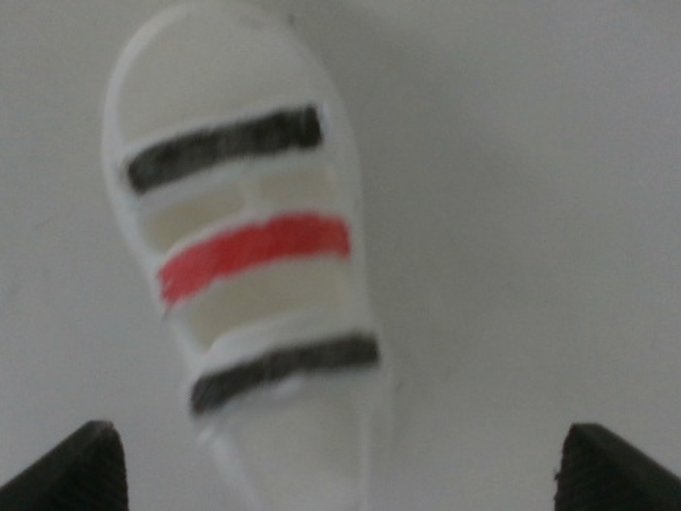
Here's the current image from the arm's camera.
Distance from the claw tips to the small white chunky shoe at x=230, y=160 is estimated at 2.4 inches.
